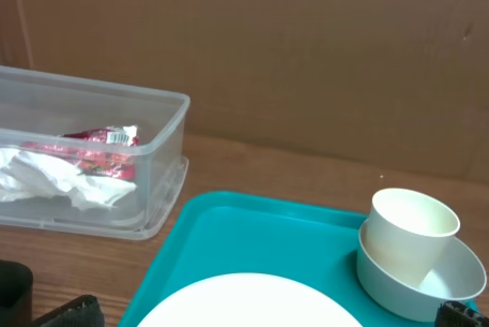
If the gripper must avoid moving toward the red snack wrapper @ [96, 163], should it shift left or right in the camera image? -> right
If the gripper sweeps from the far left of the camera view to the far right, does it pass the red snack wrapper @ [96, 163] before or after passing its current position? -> before
